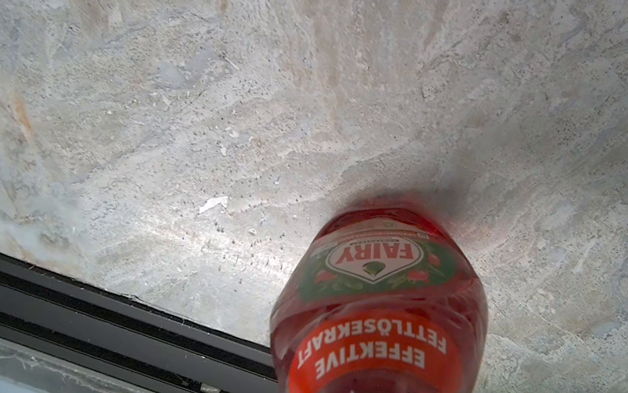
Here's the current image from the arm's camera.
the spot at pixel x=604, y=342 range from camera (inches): 9.6
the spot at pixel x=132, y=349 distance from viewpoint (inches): 12.2
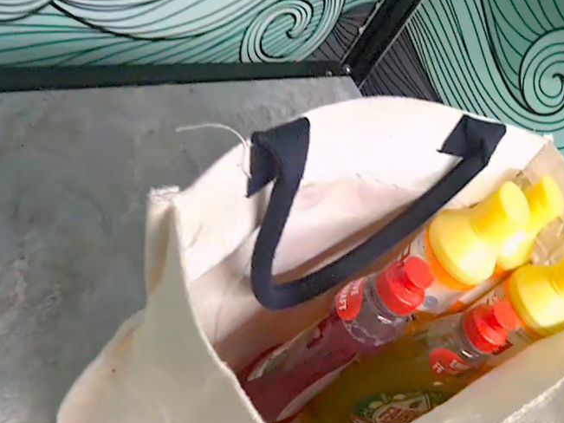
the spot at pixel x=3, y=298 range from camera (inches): 17.2
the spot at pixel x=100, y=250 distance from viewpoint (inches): 19.5
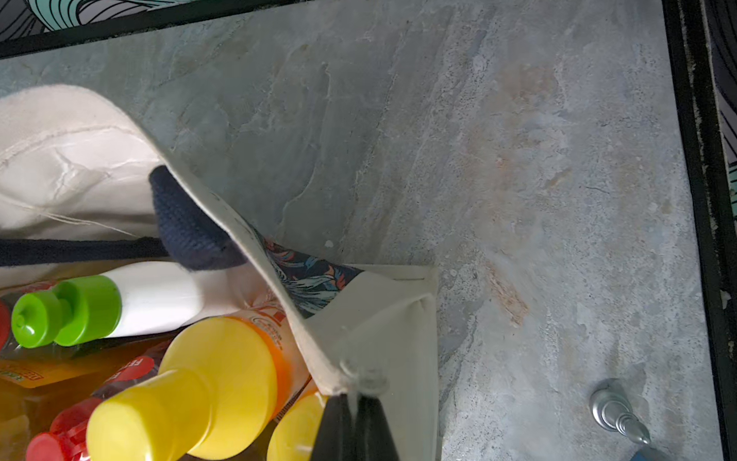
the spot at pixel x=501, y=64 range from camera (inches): 13.5
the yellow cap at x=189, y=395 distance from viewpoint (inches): 5.0
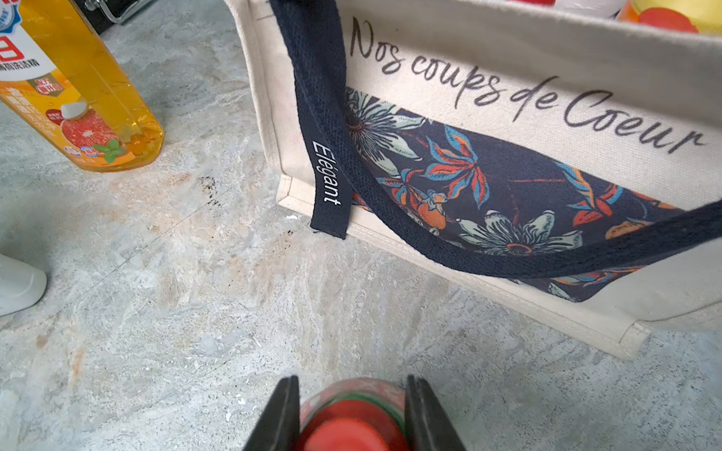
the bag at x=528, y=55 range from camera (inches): 5.1
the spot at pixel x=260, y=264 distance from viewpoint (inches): 12.4
